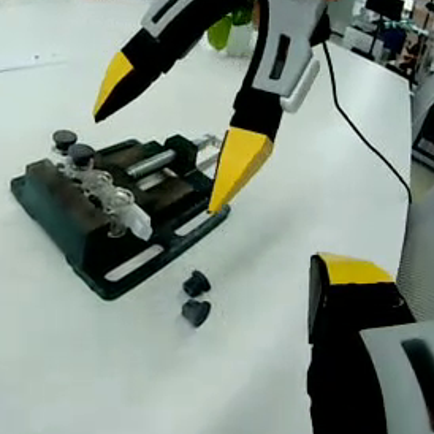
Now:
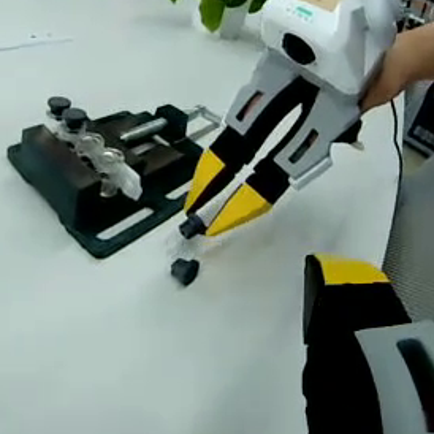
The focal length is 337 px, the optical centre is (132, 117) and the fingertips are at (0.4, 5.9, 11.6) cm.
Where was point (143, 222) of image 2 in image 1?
[152, 261]
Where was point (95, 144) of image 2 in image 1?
[104, 183]
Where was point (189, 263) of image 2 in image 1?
[201, 305]
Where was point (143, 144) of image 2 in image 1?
[151, 177]
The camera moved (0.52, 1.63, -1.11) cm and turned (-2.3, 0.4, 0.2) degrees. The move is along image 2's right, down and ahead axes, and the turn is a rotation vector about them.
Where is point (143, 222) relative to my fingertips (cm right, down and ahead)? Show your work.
Match in image 1: (152, 261)
Lens distortion: too large to triangulate
Depth: about 24.5 cm
Right of the camera: about 0.8 cm
Down from the camera: about 7.9 cm
From the fingertips = (right, down, depth) - fingertips = (0.8, 7.9, 24.5) - (0.4, 5.9, 11.6) = (0.4, 2.0, 12.9) cm
Would the fingertips close on that exact spot? no
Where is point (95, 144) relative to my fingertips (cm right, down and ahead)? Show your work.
Match in image 1: (104, 183)
Lens distortion: small
Without the rotation = (104, 183) rotated by (2.3, -0.4, -0.2) degrees = (102, 169)
Shift in y = 169 - 144 = 25 px
Pixels from centre = 169 - 117 = 52 px
Depth = (focal length * move down - pixels from centre * move ahead) / shift = (337 * 1.63 - 52 * (-1.11)) / 25 = (549.31 - (-57.72)) / 25 = 607.03 / 25 = 24.3 cm
Right of the camera = (x - centre x) * depth / focal length = (95 - 132) * 24.3 / 337 = -2.7 cm
Down from the camera = (y - centre y) * depth / focal length = (144 - 117) * 24.3 / 337 = 1.9 cm
From the fingertips = (right, down, depth) - fingertips = (-2.7, 1.9, 24.3) - (0.4, 5.9, 11.6) = (-3.1, -4.0, 12.7) cm
Would the fingertips close on that exact spot? no
